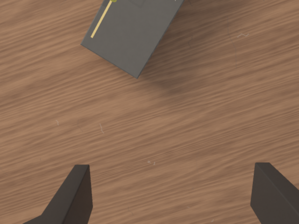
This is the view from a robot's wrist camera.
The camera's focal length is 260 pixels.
Operator: which is nearer, the box located at (x=130, y=31) or the spot at pixel (x=180, y=150)
Robot: The box located at (x=130, y=31)
Operator: Looking at this photo, what's the depth of the spot at pixel (x=195, y=21)? Report lengths in meters.
Robot: Around 0.196m
Operator: Tell me the distance from the viewpoint to the spot at pixel (x=113, y=87). Report lengths in meters.
Robot: Around 0.209m
Operator: The spot at pixel (x=133, y=5) and the spot at pixel (x=104, y=60): which of them is farther from the lens?
Robot: The spot at pixel (x=104, y=60)
Operator: How far is the spot at pixel (x=3, y=182) from where the picture was taken? Report lengths in meters.
Robot: Around 0.229m
